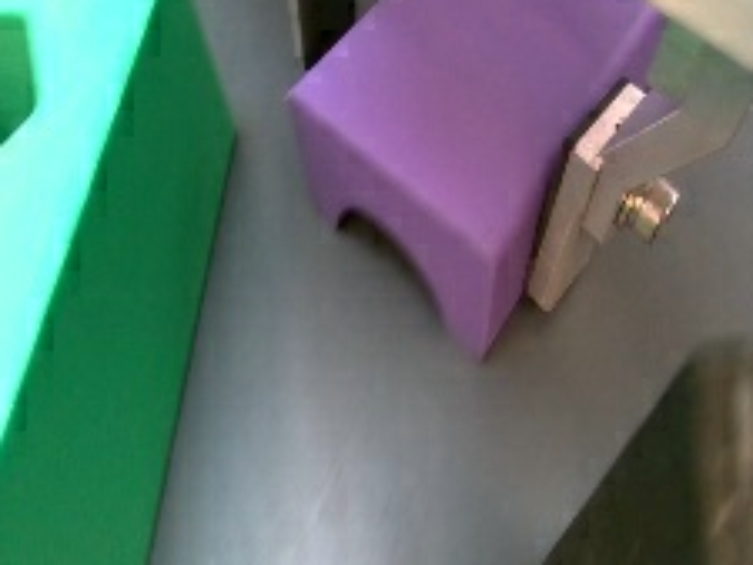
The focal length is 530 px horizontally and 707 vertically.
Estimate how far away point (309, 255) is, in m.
0.14
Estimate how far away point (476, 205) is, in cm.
10.4
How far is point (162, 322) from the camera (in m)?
0.12
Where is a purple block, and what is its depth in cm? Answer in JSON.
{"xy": [443, 118], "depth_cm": 11.4}
